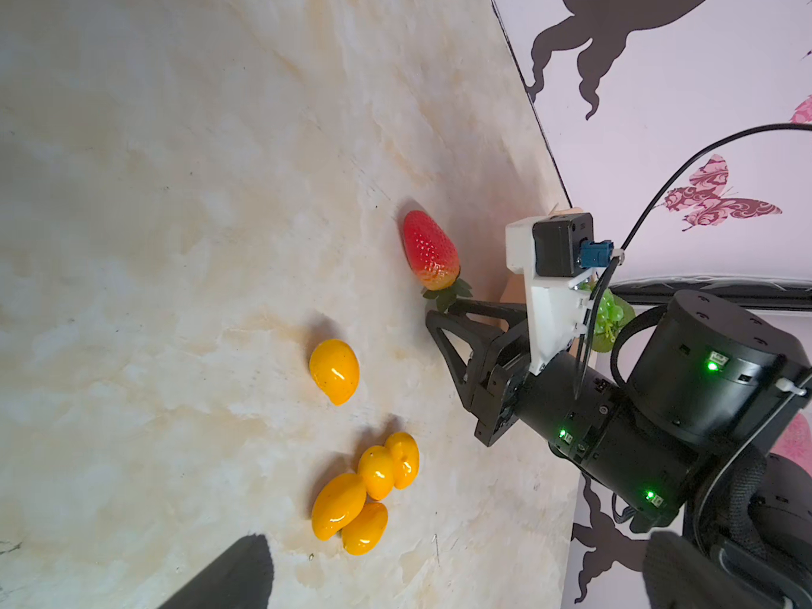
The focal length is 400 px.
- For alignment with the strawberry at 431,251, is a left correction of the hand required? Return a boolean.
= True
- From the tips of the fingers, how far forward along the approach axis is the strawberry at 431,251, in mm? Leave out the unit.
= 227
